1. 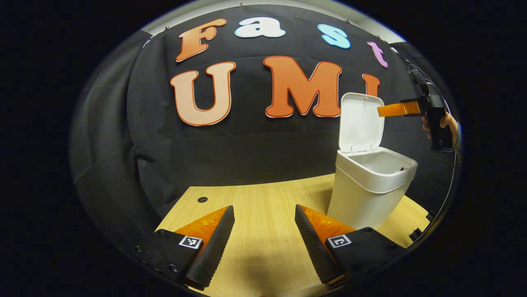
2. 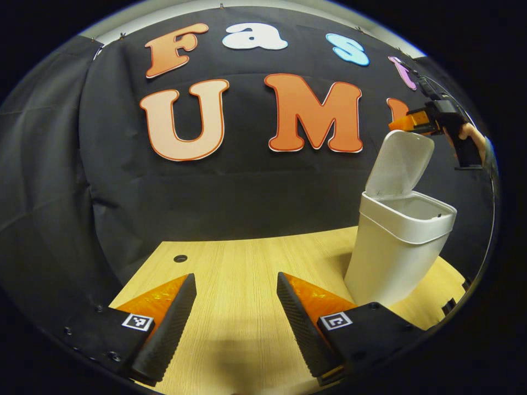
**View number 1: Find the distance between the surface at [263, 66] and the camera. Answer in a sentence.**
It's about 0.421 m away.

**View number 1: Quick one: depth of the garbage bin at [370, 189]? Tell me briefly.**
Somewhere near 0.189 m.

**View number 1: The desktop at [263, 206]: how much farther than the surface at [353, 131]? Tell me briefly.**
About 0.216 m further away.

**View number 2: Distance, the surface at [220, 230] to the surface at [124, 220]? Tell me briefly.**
About 0.371 m, straight-line.

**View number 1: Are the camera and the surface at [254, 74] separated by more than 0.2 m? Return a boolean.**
True

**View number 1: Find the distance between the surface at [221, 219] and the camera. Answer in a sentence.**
The depth is 0.104 m.

